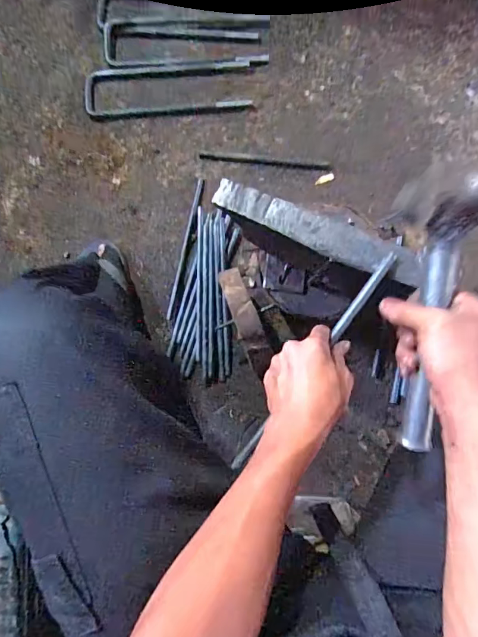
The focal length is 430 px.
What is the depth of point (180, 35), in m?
0.955
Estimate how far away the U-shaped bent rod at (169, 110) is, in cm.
94.6
